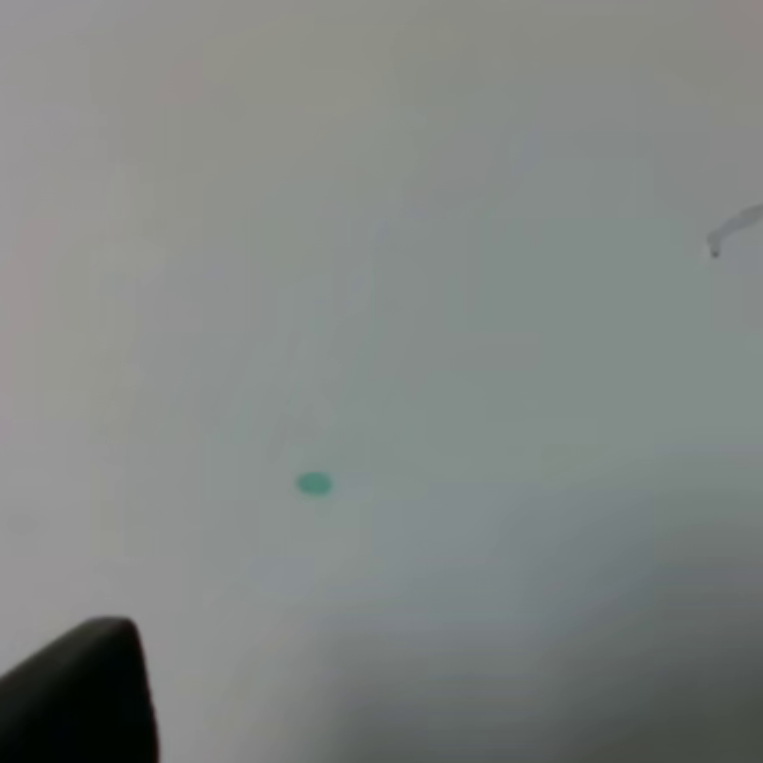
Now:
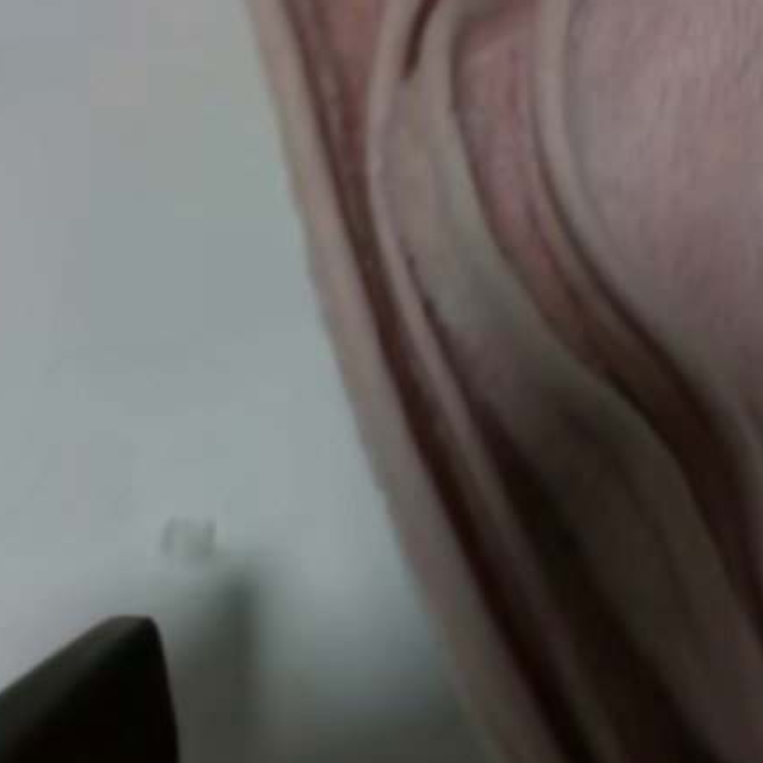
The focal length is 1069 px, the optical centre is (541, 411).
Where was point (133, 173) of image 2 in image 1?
out of view
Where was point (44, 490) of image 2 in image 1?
out of view
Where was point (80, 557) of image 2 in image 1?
out of view
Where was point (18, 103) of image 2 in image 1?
out of view
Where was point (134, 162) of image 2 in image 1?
out of view
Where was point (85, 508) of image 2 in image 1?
out of view
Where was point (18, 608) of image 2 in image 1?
out of view
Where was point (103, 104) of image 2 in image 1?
out of view
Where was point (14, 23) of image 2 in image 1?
out of view
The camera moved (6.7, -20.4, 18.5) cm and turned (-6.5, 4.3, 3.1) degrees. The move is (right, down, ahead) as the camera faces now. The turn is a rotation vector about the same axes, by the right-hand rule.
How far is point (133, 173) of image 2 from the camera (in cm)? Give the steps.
Match in image 1: out of view, so can't triangulate
Depth by eye ≈ 14.3 cm
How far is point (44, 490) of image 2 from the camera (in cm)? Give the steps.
Match in image 1: out of view, so can't triangulate
Depth by eye ≈ 13.6 cm
